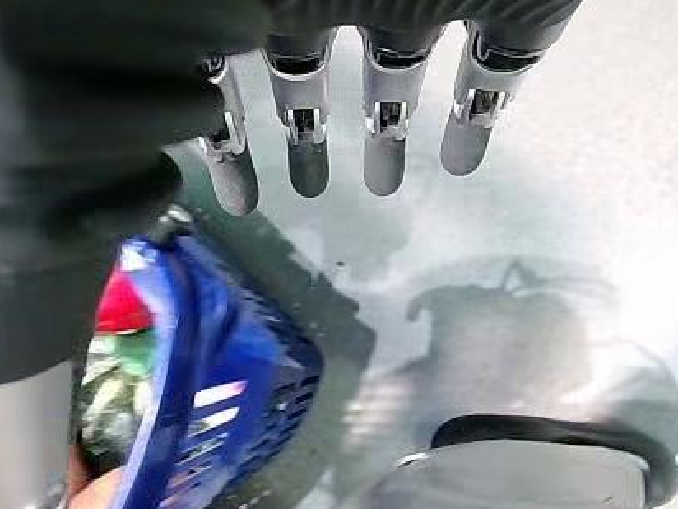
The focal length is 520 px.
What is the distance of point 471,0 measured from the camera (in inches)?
3.51

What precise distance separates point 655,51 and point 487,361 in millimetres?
336

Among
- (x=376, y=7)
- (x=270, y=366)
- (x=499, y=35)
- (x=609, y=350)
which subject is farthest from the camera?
(x=609, y=350)

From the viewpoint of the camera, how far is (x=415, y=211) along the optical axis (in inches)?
22.05

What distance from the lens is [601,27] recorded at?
21.44 inches

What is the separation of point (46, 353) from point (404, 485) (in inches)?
6.68

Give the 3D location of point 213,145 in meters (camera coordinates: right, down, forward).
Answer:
(-0.034, -0.029, 0.144)

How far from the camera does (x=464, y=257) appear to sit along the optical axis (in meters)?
0.539

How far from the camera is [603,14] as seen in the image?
54.7 centimetres

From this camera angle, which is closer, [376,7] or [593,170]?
[376,7]

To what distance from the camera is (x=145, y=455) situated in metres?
0.206

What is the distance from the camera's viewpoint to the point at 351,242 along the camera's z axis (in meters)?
0.572

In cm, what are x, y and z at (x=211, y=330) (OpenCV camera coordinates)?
(-6.1, 3.6, 24.6)

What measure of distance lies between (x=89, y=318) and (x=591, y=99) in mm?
568

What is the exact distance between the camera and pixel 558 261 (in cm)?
51.6

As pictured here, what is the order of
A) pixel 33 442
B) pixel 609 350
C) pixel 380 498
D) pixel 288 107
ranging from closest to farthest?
1. pixel 33 442
2. pixel 288 107
3. pixel 380 498
4. pixel 609 350

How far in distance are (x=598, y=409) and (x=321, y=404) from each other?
0.897ft

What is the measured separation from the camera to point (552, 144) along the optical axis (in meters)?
0.537

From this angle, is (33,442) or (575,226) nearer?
(33,442)

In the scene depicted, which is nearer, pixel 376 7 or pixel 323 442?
pixel 376 7

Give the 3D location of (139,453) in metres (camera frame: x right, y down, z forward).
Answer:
(-0.082, 0.082, 0.206)

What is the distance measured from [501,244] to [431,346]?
125mm

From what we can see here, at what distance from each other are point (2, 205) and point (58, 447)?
0.125 feet
